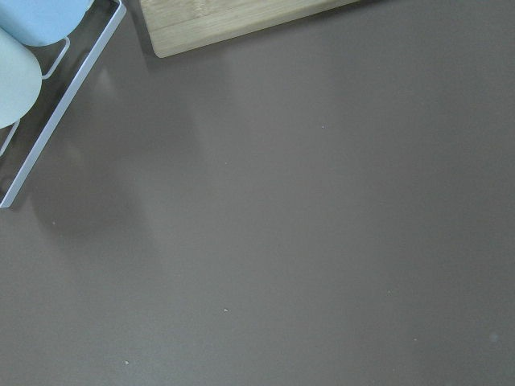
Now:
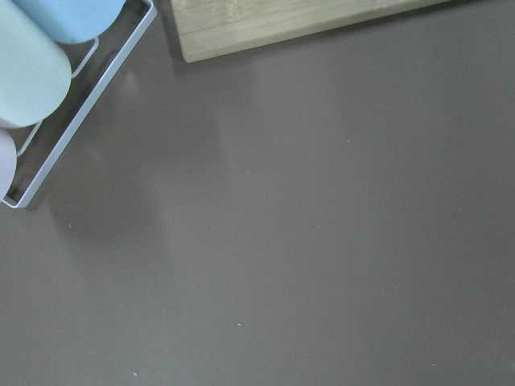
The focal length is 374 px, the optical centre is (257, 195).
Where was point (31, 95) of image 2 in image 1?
[3, 98]
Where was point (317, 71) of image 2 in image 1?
[288, 60]
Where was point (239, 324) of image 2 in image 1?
[223, 310]
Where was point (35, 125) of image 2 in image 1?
[12, 126]
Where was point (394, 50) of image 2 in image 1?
[362, 36]
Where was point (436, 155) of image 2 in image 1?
[407, 138]
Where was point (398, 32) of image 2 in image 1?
[366, 19]
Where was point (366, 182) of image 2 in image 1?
[340, 167]
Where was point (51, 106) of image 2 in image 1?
[24, 108]
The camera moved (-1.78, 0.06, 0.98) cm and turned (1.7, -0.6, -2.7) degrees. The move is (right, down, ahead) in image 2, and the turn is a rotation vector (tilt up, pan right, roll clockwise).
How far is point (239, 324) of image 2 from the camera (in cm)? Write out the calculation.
Same point in image 1: (223, 310)
Lens distortion: small
Without the rotation = (223, 310) rotated by (-1.7, 0.6, 2.7) degrees = (221, 320)
Disparity in x = 221 - 239 = -18 px
Pixels from centre = 221 - 257 = -36 px
Depth = (focal length × move right - pixels from centre × move ahead) / disparity = (374 × (-1.78) - (-36) × 0.98) / (-18) = (-665.72 - (-35.28)) / (-18) = -630.44 / (-18) = 35.0 cm
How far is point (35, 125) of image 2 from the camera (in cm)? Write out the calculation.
Same point in image 1: (12, 126)
Lens distortion: small
Without the rotation = (12, 126) rotated by (-1.7, 0.6, 2.7) degrees = (22, 127)
Disparity in x = 22 - 35 = -13 px
Pixels from centre = 22 - 257 = -235 px
Depth = (focal length × move right - pixels from centre × move ahead) / disparity = (374 × (-1.78) - (-235) × 0.98) / (-13) = (-665.72 - (-230.3)) / (-13) = -435.42 / (-13) = 33.5 cm
